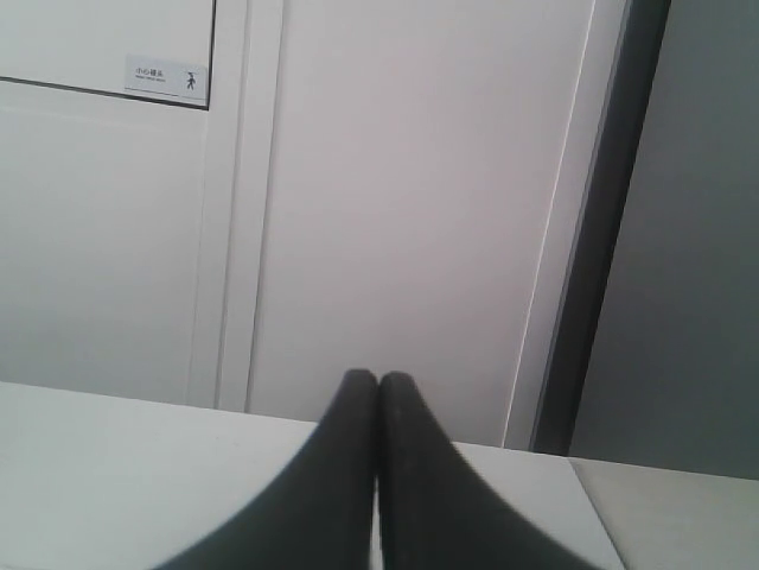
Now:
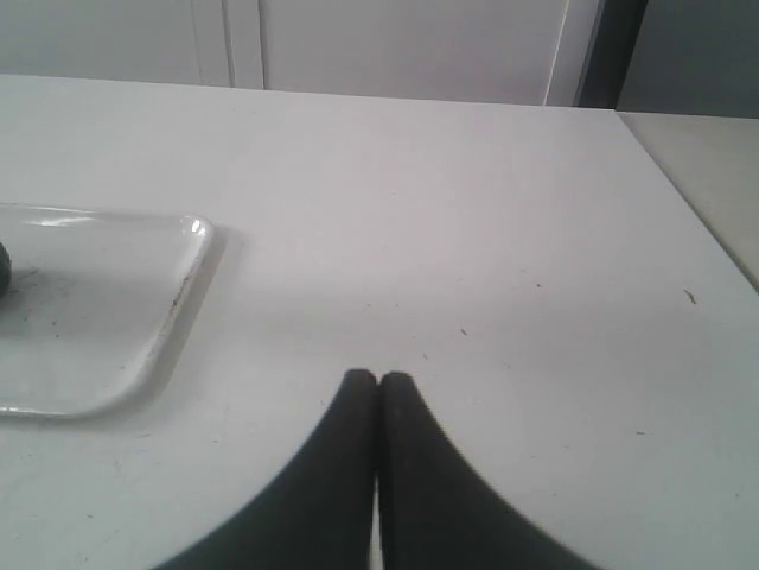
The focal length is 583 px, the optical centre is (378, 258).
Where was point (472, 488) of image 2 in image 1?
on the gripper
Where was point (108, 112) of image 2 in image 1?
[118, 439]
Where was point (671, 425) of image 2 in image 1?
out of view
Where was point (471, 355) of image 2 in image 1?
out of view
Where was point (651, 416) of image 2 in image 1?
out of view
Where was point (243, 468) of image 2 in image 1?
out of view
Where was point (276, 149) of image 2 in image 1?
hidden
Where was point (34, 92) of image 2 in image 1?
[55, 410]
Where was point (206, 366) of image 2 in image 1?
out of view
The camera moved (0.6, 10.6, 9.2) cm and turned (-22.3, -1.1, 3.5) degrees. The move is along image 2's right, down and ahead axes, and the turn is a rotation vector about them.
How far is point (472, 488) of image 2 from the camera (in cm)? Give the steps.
Same point in image 1: it moves with the camera, so can't triangulate
Depth by eye ≈ 7.7 cm
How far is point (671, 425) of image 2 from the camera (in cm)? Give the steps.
Same point in image 1: out of view, so can't triangulate
Depth by eye ≈ 31.3 cm
